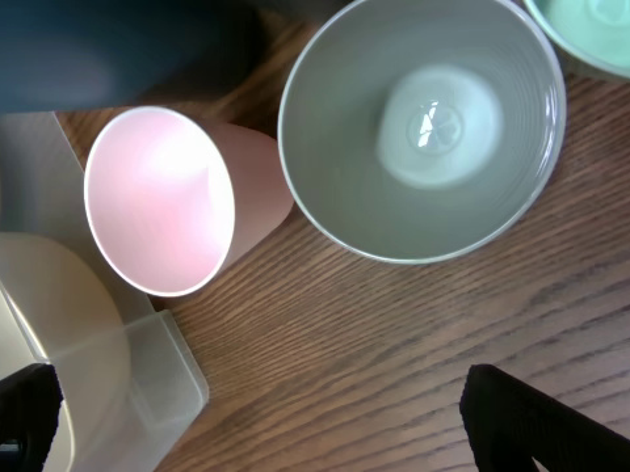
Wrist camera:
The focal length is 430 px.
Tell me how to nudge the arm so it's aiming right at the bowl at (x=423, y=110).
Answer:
74 mm to the right, 43 mm up
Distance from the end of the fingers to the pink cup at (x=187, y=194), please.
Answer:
139 mm
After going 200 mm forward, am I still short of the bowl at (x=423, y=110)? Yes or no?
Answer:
no
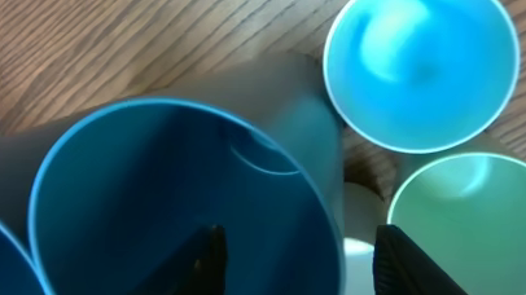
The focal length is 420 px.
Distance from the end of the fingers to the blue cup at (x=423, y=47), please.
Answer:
183 mm
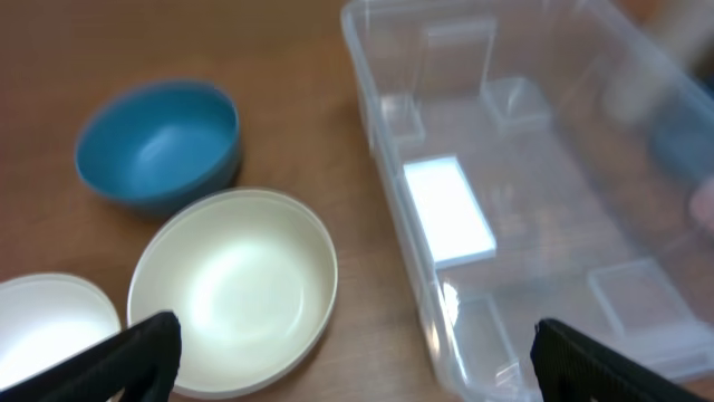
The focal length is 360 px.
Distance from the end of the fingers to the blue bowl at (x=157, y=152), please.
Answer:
438 mm
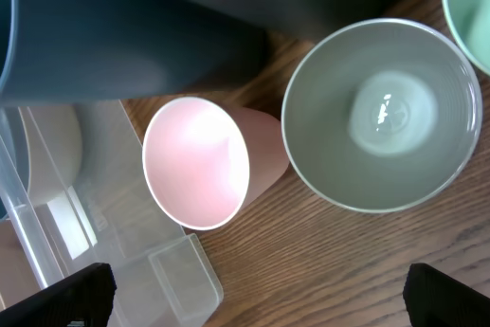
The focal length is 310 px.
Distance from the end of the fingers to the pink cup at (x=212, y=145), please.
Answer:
140 mm
